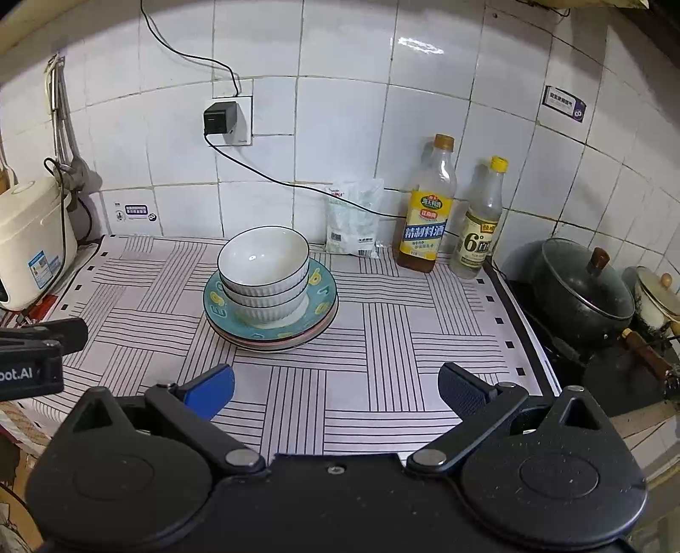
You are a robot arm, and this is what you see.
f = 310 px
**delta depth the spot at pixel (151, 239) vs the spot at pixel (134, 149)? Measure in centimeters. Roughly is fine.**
10 cm

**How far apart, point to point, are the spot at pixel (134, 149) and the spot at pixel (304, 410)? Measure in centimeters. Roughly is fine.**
57 cm

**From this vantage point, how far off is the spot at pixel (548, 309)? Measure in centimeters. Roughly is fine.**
50 cm

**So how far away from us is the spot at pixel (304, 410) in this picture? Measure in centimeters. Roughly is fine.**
37 cm

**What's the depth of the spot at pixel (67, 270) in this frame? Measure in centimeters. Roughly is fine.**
51 cm

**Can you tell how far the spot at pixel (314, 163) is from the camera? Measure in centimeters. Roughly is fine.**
54 cm

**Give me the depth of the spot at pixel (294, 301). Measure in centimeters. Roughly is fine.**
40 cm

